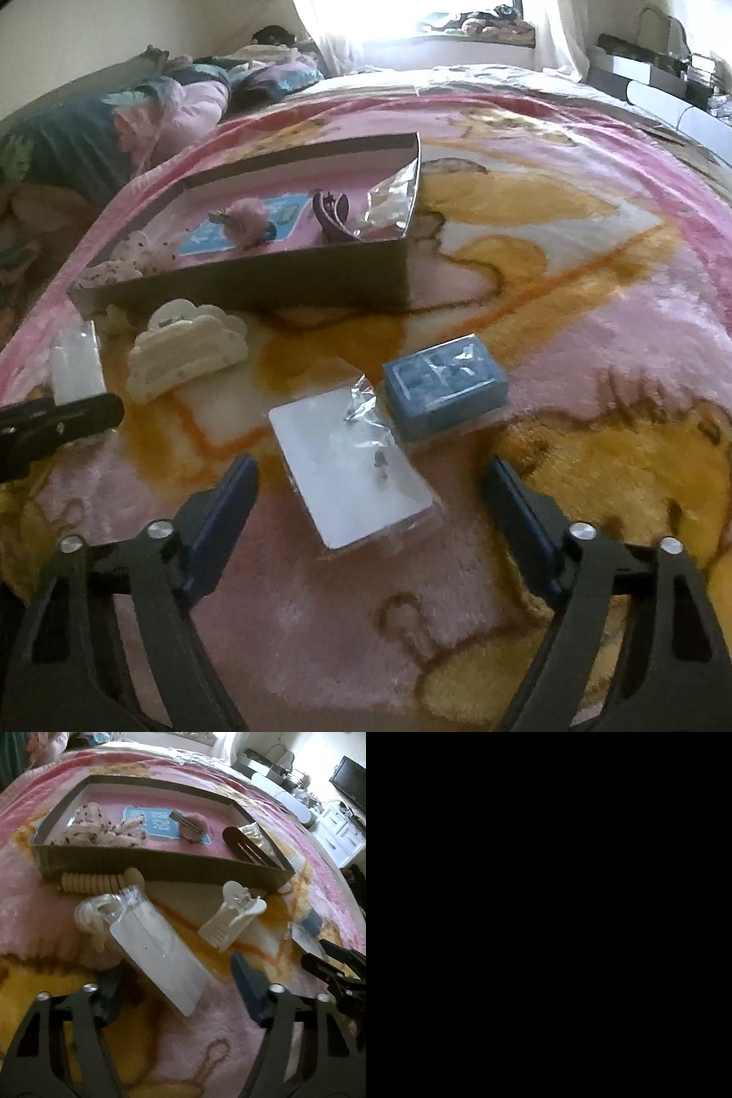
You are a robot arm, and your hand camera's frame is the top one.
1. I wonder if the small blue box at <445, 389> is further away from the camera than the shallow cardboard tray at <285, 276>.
no
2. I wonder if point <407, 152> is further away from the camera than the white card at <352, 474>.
yes
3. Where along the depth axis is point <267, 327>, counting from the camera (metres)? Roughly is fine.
0.19 m
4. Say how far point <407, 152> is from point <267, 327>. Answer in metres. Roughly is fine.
0.24 m
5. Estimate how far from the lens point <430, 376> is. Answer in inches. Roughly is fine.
5 in
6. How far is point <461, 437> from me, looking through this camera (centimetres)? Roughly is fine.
13 cm
